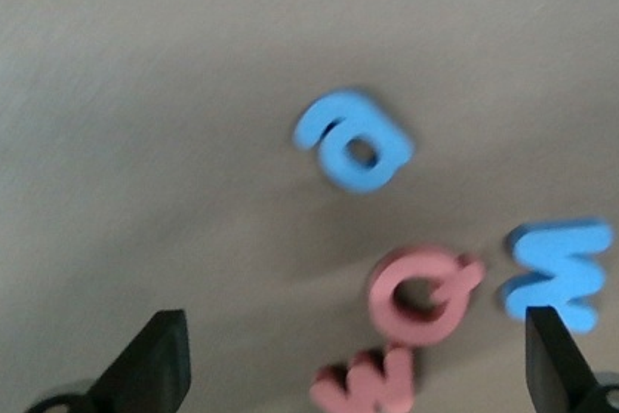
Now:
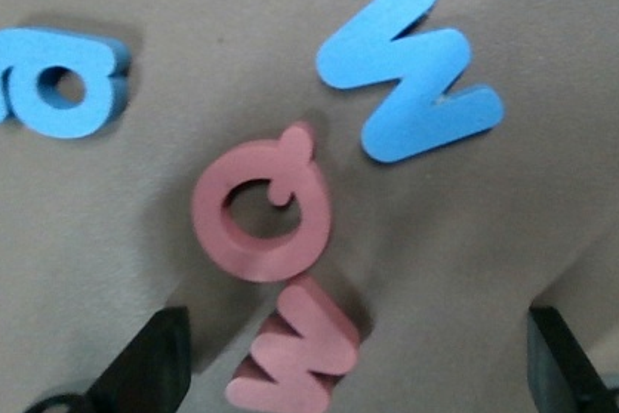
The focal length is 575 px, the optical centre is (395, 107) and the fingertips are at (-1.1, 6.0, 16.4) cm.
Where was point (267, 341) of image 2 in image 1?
[362, 371]
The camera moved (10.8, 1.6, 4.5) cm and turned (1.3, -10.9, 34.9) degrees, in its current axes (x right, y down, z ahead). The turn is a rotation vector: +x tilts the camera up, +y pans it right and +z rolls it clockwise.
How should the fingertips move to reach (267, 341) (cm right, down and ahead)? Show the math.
In image 1: (362, 371)
Lens distortion: small
Corrected for the turn = (362, 371) rotated by (-1.3, 10.9, -34.9) degrees = (634, 332)
Parallax in x = 634 - 267 = 367 px
Pixels from centre = 634 - 395 = 239 px
Depth = (focal length · move right - pixels from centre · move ahead) / parallax = (575 · 10.8 - 239 · 4.5) / 367 = (6210 - 1075.5) / 367 = 5134.5 / 367 = 14.0 cm
Right of the camera = (x - centre x) · depth / focal length = (267 - 395) · 14.0 / 575 = -3.1 cm
Down from the camera = (y - centre y) · depth / focal length = (341 - 107) · 14.0 / 575 = 5.7 cm
Offset = (right, down, depth) - fingertips = (-3.1, 5.7, 14.0) - (-1.1, 6.0, 16.4) = (-2.0, -0.3, -2.4) cm
Between the fingers? maybe
